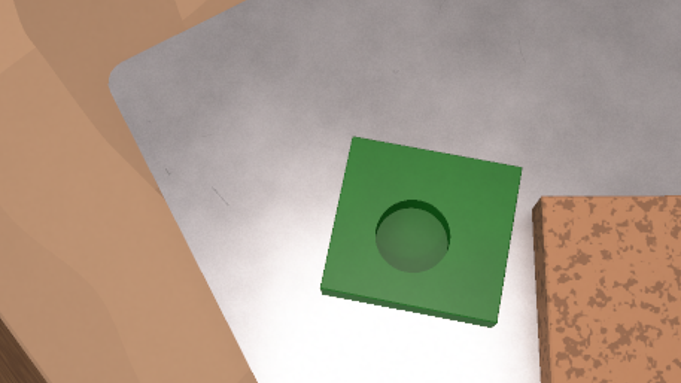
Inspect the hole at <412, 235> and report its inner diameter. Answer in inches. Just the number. 1
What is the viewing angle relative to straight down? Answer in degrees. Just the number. 17
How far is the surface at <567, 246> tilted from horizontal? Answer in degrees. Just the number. 0
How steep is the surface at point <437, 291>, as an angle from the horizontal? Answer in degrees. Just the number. 0
